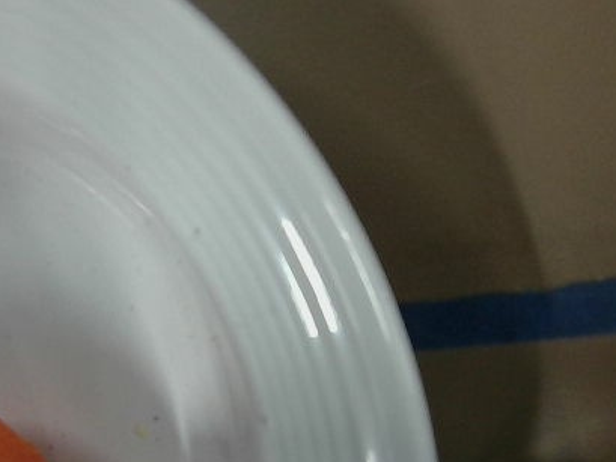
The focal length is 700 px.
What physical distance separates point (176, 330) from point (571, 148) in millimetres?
83

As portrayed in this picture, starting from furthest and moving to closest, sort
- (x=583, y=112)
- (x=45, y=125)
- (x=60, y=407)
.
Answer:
1. (x=60, y=407)
2. (x=45, y=125)
3. (x=583, y=112)

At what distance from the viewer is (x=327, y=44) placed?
131 mm

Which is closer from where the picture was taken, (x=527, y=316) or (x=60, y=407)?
(x=527, y=316)

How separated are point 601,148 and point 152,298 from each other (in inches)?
3.55

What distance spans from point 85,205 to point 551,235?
93 millimetres

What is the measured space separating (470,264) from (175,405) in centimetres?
7.0

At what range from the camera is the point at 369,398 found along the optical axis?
0.118m

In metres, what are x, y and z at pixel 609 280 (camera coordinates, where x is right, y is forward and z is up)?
(0.051, 0.121, -0.009)

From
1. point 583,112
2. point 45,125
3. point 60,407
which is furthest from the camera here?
point 60,407

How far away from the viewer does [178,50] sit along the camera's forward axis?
4.69 inches

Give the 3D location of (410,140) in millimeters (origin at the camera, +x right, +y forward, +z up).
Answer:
(18, 129, 16)

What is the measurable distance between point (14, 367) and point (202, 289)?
0.215 ft

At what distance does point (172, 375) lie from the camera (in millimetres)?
149

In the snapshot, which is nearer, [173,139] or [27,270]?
[173,139]

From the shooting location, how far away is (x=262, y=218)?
0.121 metres

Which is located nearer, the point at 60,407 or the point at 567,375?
the point at 567,375

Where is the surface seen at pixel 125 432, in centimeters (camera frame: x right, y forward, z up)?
(-4.2, 15.8, -4.7)

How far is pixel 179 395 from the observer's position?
14.9 centimetres

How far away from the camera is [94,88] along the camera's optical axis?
12.9 cm

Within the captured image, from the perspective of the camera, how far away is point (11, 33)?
132mm

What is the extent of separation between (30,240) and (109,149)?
39 mm

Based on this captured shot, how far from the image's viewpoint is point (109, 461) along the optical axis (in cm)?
16.1
